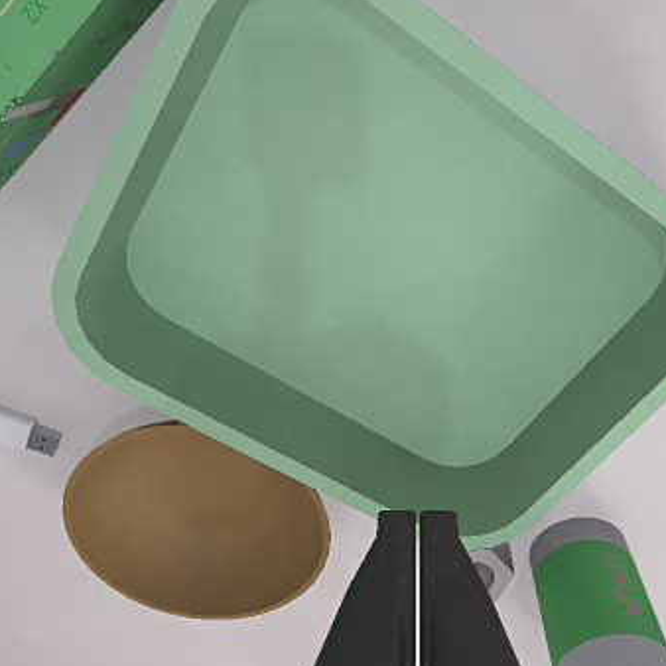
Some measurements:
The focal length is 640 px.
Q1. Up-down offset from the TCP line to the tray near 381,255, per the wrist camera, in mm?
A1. up 3

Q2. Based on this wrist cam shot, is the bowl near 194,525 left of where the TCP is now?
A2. Yes.

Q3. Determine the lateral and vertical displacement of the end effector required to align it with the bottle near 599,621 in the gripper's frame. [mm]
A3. right 78, then down 142

